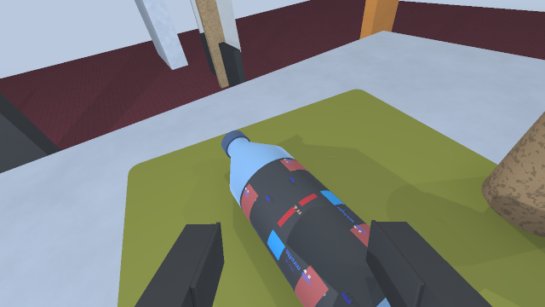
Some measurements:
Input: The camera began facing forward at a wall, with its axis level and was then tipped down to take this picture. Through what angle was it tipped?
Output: 43°.
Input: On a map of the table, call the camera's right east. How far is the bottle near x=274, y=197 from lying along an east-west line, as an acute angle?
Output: 57°.
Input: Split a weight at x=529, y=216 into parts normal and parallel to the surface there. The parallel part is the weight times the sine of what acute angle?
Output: 89°.
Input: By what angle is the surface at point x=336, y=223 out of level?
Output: 10°.
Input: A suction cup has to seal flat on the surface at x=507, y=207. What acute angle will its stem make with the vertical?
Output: 89°.
